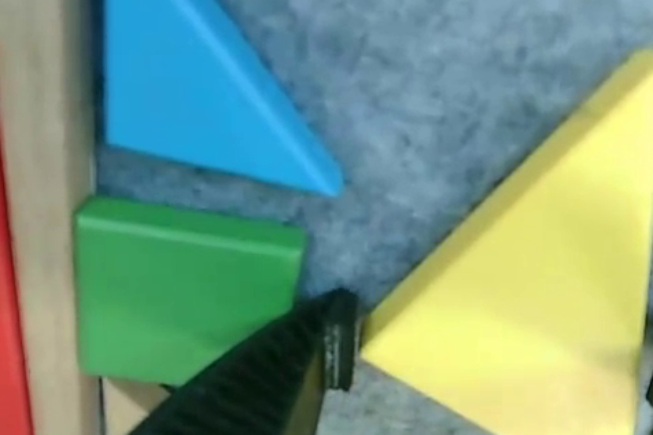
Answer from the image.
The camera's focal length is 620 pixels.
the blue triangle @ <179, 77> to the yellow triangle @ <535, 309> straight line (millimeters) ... 64
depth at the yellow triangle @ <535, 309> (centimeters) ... 10.0
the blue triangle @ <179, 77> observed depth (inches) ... 3.3
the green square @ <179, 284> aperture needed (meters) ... 0.034
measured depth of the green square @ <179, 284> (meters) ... 0.102
